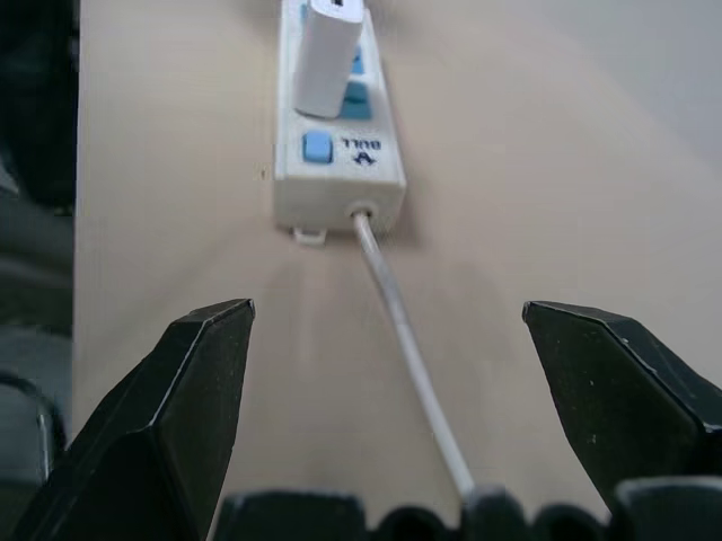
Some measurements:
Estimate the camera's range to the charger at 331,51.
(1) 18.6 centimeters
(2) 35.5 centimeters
(1)
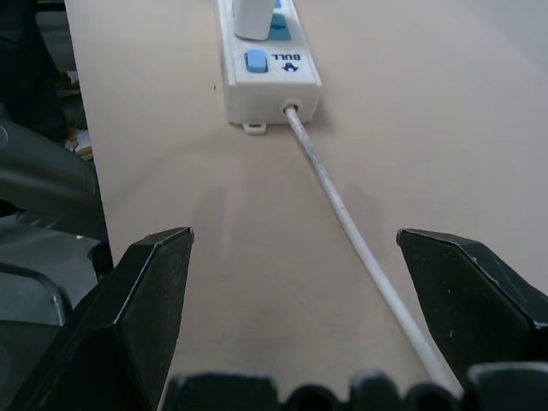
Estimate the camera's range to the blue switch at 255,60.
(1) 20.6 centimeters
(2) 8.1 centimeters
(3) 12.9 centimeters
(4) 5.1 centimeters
(1)
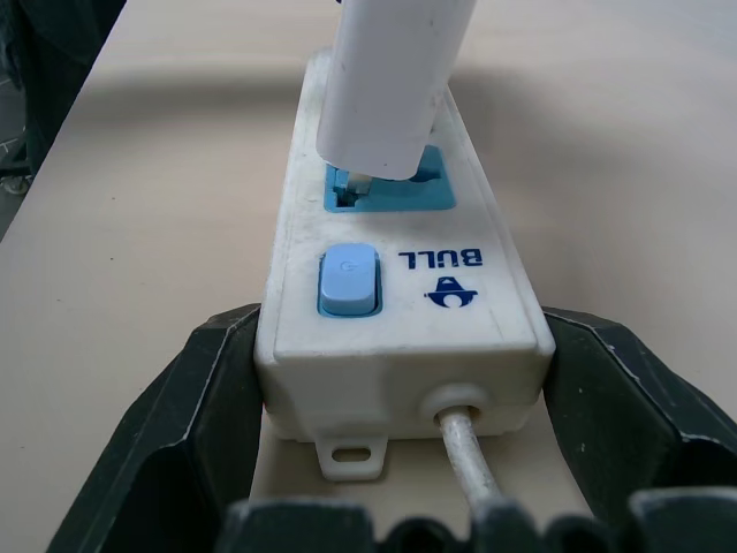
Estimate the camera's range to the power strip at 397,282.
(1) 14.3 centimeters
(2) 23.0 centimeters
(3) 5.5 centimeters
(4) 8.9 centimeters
(4)
